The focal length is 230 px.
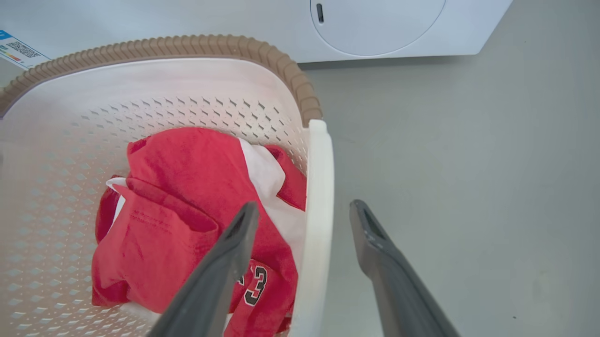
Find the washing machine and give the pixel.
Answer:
(374, 28)

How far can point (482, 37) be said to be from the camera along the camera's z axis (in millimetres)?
203

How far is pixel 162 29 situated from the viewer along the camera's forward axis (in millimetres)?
236

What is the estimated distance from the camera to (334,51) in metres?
0.244

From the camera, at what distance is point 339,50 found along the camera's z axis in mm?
243

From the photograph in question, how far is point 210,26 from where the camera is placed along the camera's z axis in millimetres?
225
